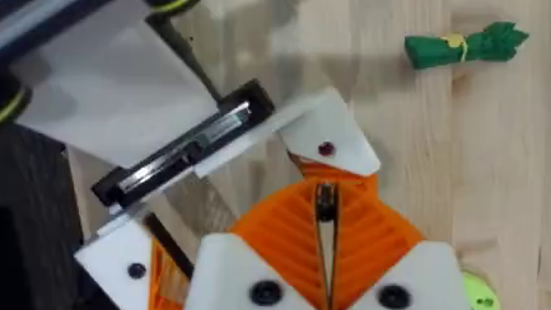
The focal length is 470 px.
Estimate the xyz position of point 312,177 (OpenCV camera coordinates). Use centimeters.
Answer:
(2.1, 1.3, 26.6)

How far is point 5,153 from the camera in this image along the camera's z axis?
4.294 ft

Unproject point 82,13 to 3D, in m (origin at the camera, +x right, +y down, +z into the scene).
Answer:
(-0.050, -0.037, 0.129)

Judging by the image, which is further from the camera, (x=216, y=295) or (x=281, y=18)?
(x=281, y=18)

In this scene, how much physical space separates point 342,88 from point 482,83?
13.1 cm

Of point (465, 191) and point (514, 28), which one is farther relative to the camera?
point (465, 191)

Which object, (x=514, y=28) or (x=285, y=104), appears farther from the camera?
(x=514, y=28)

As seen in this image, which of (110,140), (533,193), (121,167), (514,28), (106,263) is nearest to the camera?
(110,140)

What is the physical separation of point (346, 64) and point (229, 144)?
215mm

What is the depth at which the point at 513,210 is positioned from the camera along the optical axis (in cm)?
44.0

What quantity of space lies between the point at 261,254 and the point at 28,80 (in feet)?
0.304

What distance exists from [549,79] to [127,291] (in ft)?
1.304

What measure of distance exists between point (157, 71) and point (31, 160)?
4.158ft

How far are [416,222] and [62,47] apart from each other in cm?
37.1

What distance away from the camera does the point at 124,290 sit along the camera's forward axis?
27.1 centimetres

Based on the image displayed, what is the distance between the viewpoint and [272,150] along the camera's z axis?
1.440ft

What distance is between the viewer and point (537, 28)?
0.409m

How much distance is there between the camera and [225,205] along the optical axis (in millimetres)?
451

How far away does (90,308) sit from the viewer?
402 millimetres

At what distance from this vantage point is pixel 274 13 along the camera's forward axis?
41.6 cm

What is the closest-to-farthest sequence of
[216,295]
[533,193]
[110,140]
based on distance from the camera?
[216,295] < [110,140] < [533,193]

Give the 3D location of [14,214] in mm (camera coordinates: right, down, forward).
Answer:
(-711, 164, 1342)

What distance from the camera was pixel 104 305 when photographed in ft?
1.329
